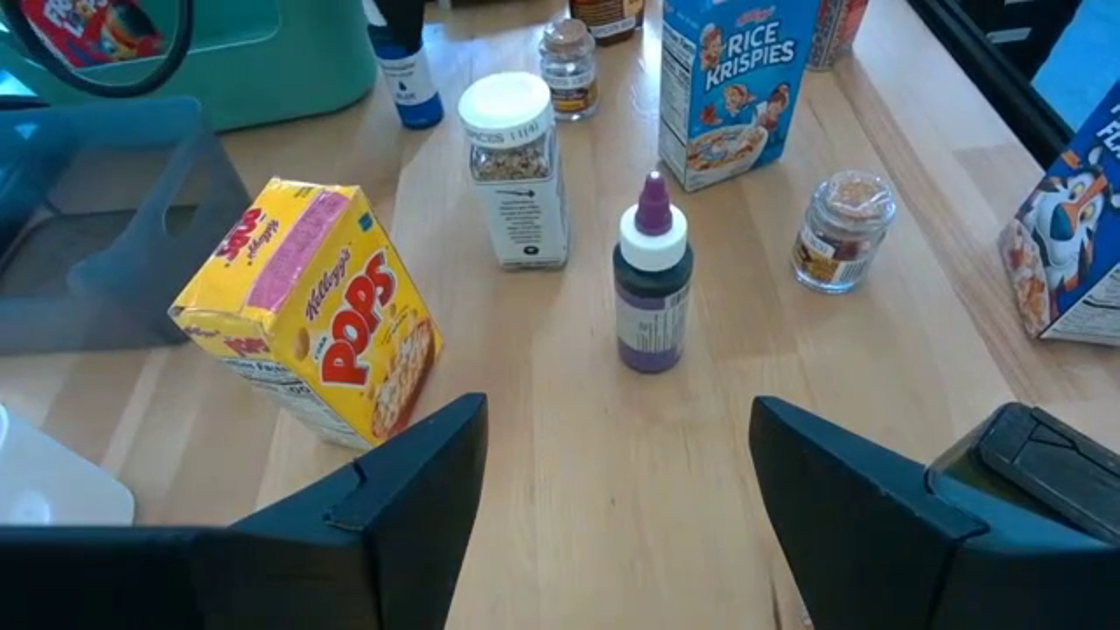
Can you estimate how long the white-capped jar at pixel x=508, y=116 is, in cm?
I'd put the white-capped jar at pixel x=508, y=116 at 10.9 cm.
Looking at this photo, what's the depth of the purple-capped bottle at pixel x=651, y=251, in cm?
That's 22.9 cm.
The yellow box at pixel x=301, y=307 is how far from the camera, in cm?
About 20.8 cm from the camera.
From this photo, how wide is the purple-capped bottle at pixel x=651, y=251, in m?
I'd say 0.032 m.
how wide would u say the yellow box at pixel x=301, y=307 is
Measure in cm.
Just about 7.9 cm.
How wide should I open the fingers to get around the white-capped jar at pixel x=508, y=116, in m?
0.044 m, roughly.
